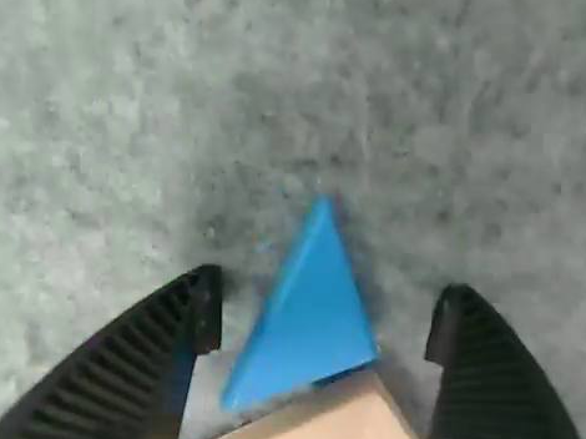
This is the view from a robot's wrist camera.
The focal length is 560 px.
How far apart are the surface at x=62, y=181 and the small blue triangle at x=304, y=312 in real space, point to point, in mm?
Somewhere around 62 mm.
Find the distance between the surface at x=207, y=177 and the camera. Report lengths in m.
The camera is 0.12 m from the surface at x=207, y=177.
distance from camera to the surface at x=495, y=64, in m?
Looks like 0.12 m.
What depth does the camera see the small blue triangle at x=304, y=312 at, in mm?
About 128 mm from the camera.
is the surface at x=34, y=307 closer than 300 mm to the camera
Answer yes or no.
yes
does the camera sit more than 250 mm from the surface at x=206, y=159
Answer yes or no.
no
